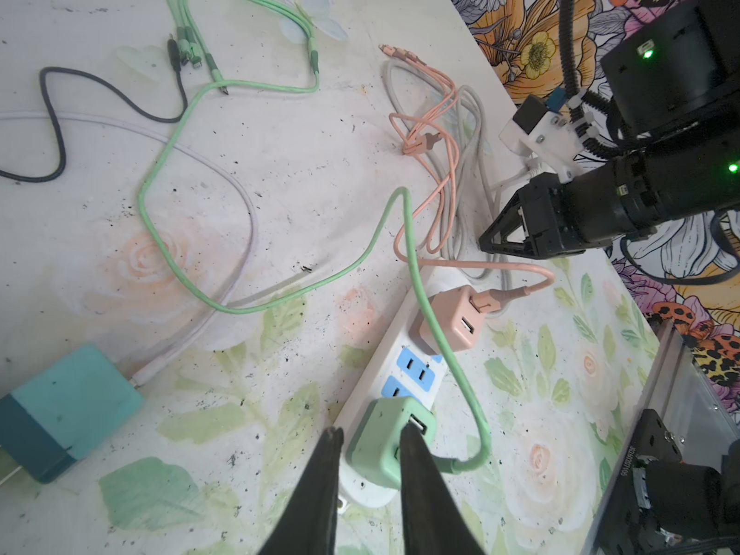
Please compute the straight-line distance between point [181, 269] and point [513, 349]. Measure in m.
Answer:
0.316 m
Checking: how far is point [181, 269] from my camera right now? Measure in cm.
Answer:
21.2 cm
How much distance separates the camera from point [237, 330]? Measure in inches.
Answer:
8.5 in
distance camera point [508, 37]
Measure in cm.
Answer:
55.9 cm
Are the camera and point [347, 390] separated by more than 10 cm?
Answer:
yep
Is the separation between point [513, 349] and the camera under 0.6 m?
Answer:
yep
